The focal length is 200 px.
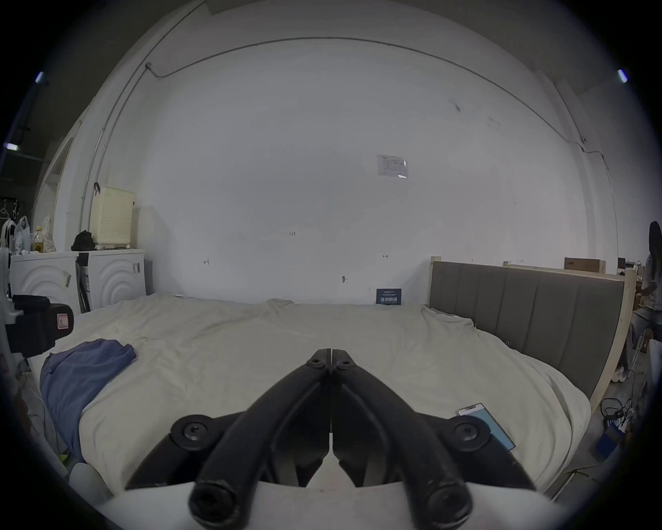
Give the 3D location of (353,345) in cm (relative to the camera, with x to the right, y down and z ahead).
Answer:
(8.3, 28.8, 66.3)

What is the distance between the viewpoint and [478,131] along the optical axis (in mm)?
1186

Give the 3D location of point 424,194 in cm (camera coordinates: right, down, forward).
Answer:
(66.1, -49.9, 123.3)

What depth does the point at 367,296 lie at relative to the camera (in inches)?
49.85

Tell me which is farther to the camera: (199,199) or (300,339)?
(199,199)

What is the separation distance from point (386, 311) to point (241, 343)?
77.7 cm

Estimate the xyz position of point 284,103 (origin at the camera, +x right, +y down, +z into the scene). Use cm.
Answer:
(-36.5, -126.8, 116.6)

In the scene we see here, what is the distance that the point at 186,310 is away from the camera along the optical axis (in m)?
0.85

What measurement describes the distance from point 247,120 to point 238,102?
0.26m

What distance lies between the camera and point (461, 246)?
1259 mm

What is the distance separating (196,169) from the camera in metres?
1.19

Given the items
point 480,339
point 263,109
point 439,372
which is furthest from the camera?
point 263,109

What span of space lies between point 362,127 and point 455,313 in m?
1.35

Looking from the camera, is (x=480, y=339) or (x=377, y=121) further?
(x=377, y=121)

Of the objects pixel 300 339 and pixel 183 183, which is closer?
pixel 300 339

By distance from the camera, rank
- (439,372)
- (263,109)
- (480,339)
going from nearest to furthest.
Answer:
1. (439,372)
2. (480,339)
3. (263,109)

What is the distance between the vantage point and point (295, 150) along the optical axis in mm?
1199

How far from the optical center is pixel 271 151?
3.926 feet

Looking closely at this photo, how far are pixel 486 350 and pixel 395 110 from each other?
1.66 meters

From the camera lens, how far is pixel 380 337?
2.362ft

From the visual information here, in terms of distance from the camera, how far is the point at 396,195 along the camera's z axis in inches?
48.47

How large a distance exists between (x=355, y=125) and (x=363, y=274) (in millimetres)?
1086

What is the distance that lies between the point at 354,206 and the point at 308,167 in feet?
1.34
